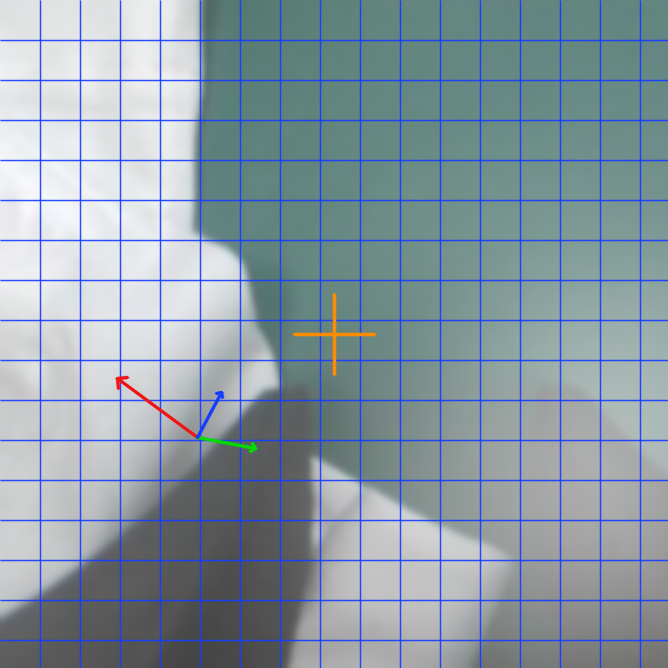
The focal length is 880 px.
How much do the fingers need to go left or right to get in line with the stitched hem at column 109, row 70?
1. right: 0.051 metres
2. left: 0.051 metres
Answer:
2
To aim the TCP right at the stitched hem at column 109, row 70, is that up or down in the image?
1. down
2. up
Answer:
2
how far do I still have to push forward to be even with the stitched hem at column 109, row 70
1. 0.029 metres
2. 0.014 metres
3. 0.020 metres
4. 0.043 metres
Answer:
4
